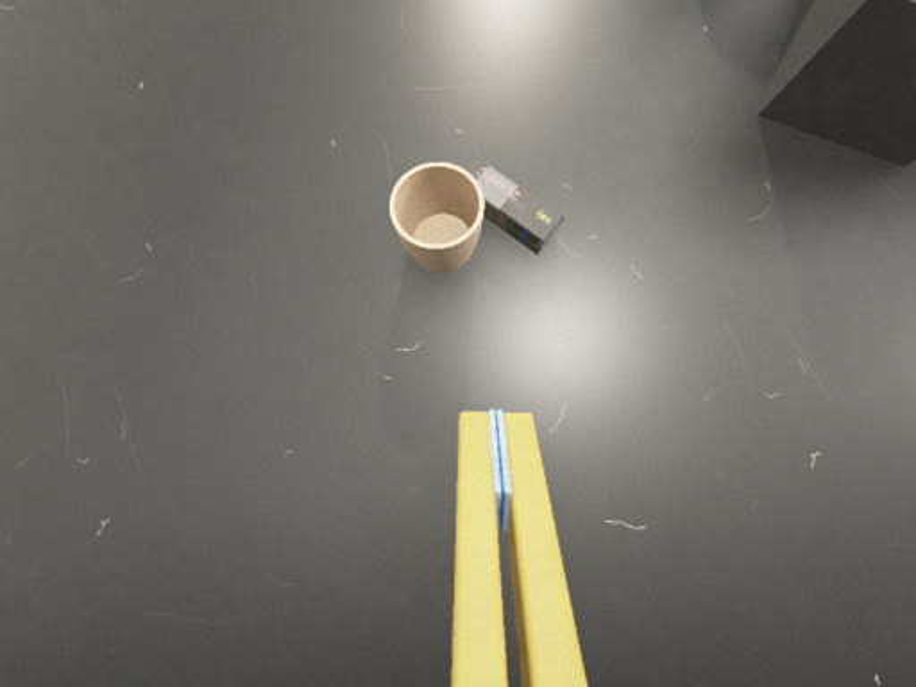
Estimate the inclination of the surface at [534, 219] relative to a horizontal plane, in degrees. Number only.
1
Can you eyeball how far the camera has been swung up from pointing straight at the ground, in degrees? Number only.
11
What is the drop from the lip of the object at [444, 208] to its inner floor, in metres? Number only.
0.043
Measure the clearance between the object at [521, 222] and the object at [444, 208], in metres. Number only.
0.007
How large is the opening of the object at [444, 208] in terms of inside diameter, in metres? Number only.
0.045
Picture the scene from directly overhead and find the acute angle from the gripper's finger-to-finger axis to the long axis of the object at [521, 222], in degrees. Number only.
38
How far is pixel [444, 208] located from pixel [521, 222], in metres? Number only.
0.050
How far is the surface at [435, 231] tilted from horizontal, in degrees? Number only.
0
